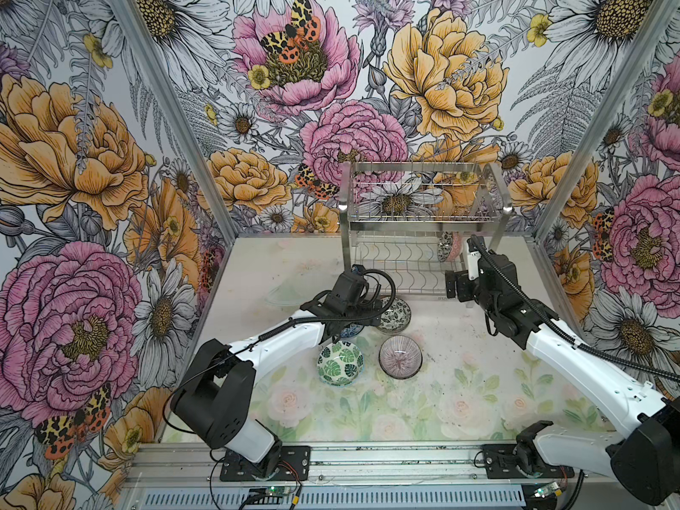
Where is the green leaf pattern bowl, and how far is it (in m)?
(340, 363), 0.880 m
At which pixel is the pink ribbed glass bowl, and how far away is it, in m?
(400, 357), 0.898 m
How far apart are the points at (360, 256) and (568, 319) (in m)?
0.710
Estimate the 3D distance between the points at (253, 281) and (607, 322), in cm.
110.2
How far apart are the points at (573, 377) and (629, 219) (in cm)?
58.6
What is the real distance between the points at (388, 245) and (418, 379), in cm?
47.3
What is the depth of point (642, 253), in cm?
81.5
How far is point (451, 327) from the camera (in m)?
0.989
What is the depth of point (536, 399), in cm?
85.7
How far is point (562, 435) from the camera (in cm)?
60.2
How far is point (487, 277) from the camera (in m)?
0.608
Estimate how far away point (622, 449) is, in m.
0.434
